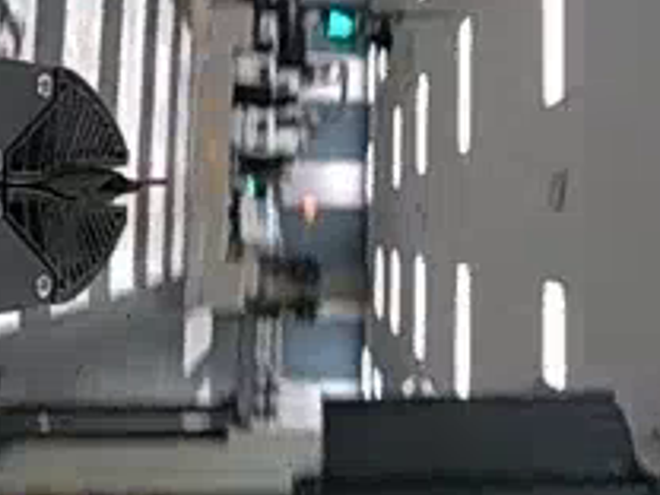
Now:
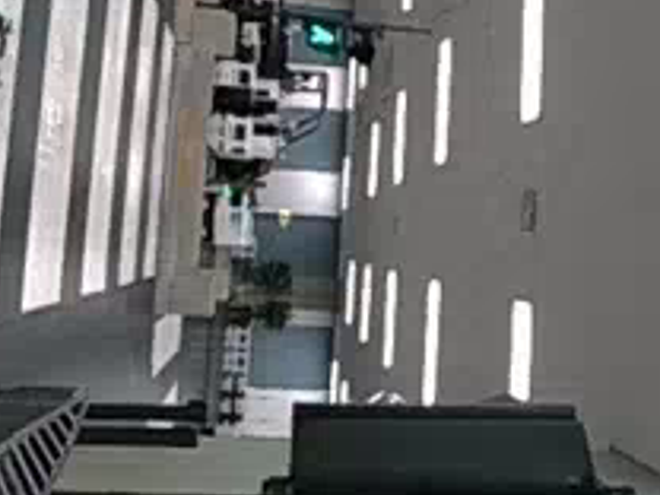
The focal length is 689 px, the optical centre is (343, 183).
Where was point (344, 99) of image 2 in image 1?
[364, 87]
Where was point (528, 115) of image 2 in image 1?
[552, 96]
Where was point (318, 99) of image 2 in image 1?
[339, 89]
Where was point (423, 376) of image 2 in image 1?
[456, 363]
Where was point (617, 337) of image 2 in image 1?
[653, 318]
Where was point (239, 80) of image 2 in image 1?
[259, 77]
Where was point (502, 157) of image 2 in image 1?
[528, 139]
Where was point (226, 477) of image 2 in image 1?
[260, 472]
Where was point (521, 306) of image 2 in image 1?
[553, 287]
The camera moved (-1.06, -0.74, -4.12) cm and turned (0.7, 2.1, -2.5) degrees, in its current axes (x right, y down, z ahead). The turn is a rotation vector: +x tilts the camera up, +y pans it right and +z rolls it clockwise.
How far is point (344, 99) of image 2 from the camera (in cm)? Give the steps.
In image 1: (364, 87)
Lens distortion: small
Without the rotation = (364, 87) rotated by (-0.7, -2.1, 2.5) degrees = (343, 96)
Disparity in y = 96 − 99 = -3 px, too small to triangulate
Depth ≈ 1326.5 cm
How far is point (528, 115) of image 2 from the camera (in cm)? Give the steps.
In image 1: (552, 96)
Lens distortion: small
Without the rotation = (552, 96) rotated by (-0.7, -2.1, 2.5) degrees = (528, 114)
Disparity in y = 114 − 115 = -1 px, too small to triangulate
Depth ≈ 445.8 cm
